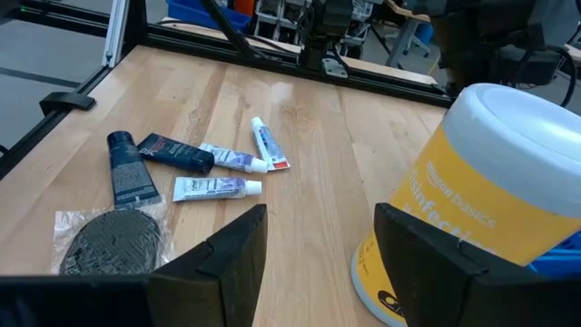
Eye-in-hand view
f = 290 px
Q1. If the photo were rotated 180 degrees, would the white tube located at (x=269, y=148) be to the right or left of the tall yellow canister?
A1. right

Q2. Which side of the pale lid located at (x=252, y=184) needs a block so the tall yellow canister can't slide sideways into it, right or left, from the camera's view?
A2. right

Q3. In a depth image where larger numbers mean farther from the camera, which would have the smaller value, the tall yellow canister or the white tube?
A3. the tall yellow canister

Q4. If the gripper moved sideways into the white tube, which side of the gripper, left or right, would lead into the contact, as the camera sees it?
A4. left

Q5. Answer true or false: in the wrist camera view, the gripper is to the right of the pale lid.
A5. true

